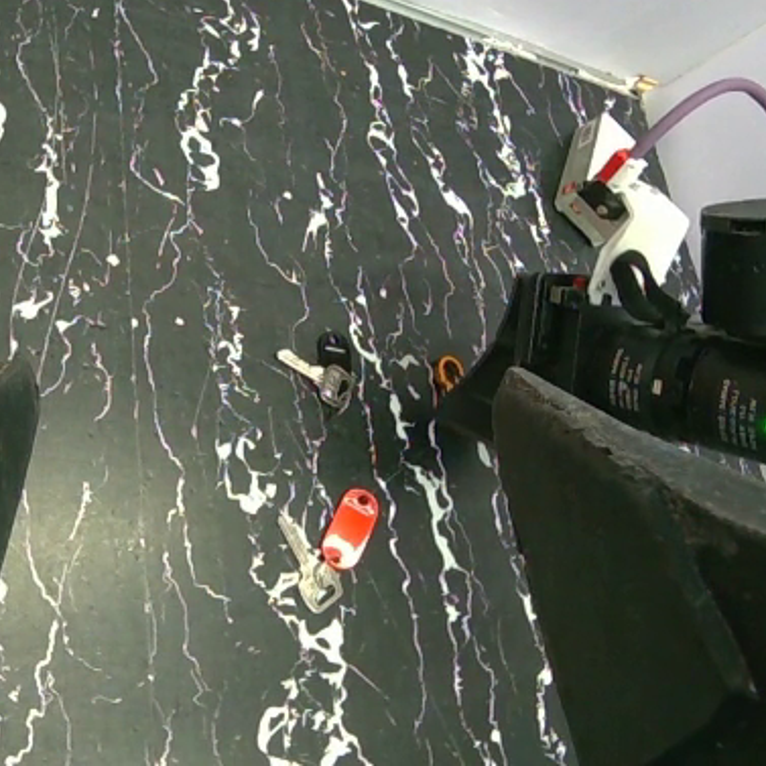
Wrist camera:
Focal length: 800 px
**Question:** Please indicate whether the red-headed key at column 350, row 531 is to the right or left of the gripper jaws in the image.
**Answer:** Right

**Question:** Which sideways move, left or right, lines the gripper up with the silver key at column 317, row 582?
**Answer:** Right

